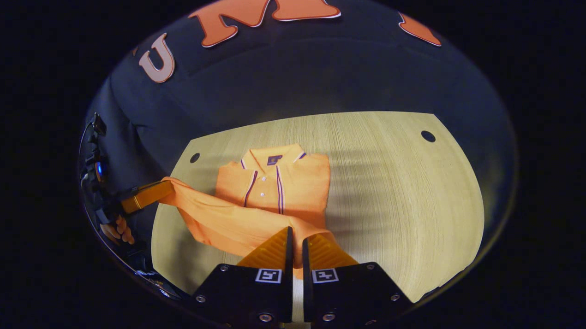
**Question:** what is distance of the table located at (403,192) to the camera
Use a full sentence.
**Answer:** The table located at (403,192) is at a depth of 10.0 inches.

**Question:** From this vantage point, how far off is the collar located at (273,157)? Use a full sentence.
**Answer:** Relative to the camera, the collar located at (273,157) sits at a depth of 16.5 inches.

**Question:** Between pixel (178,158) and the orange polo shirt located at (274,187), which is further from where the shot was taken? Use a full sentence.
**Answer:** Of the orange polo shirt located at (274,187) and pixel (178,158), the one with the larger depth is pixel (178,158).

**Question:** Which of the two, pixel (407,244) or pixel (370,160), is further from the camera? Use a full sentence.
**Answer:** Measured from the camera, the farther of pixel (407,244) and pixel (370,160) is pixel (370,160).

**Question:** If I drew a straight line from the orange polo shirt located at (274,187) to pixel (216,77), how long would it be? Use a full sentence.
**Answer:** From the orange polo shirt located at (274,187) to pixel (216,77) it is 16.4 inches.

**Question:** Pixel (362,181) or pixel (241,158): which one is farther away from the camera? Use a full sentence.
**Answer:** Of the two, pixel (362,181) and pixel (241,158), the farther is pixel (241,158).

**Question:** How far away from the viewer does pixel (216,77) sit? Tell me briefly.
**Answer:** Along the camera's viewing axis, pixel (216,77) is 13.2 inches out.

**Question:** Depth to pixel (415,145), please. Tell me briefly.
**Answer:** Pixel (415,145) appears at a camera distance of 12.6 inches.

